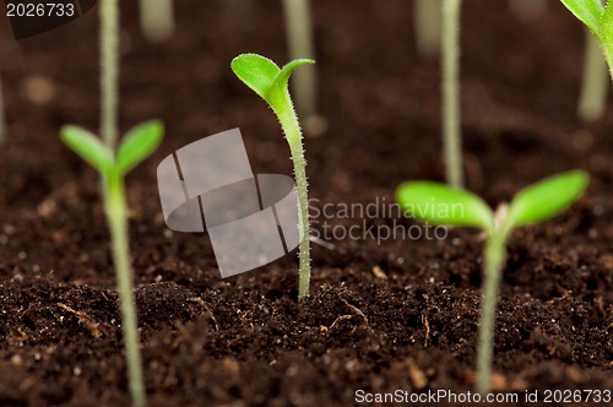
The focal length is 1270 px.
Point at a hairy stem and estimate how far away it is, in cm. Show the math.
Pixel: (302, 190)
Edge pixels: (287, 95), (307, 296)
Size in pixels = sqrt((307 - 287)^2 + (296 - 95)^2) = 202 px
Actual size: about 3.4 cm
Depth = focal length * actual size / size in pixels = 1270 * 3.4 / 202 = 21.4 cm
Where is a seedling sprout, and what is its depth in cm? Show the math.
Pixel: (291, 128)
Edge pixels: (266, 59), (308, 294)
Size in pixels = sqrt((308 - 266)^2 + (294 - 59)^2) = 239 px
Actual size: about 3.9 cm
Depth = focal length * actual size / size in pixels = 1270 * 3.9 / 239 = 20.7 cm
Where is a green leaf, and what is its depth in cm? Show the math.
Pixel: (444, 205)
Edge pixels: (396, 193), (493, 218)
Size in pixels = sqrt((493 - 396)^2 + (218 - 193)^2) = 100 px
Actual size: about 1.4 cm
Depth = focal length * actual size / size in pixels = 1270 * 1.4 / 100 = 17.8 cm
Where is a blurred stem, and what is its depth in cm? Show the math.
Pixel: (491, 302)
Edge pixels: (481, 392), (499, 220)
Size in pixels = sqrt((499 - 481)^2 + (392 - 220)^2) = 173 px
Actual size: about 2.6 cm
Depth = focal length * actual size / size in pixels = 1270 * 2.6 / 173 = 19.1 cm
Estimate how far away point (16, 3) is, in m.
0.287
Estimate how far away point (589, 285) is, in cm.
24.9
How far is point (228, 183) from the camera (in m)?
0.290
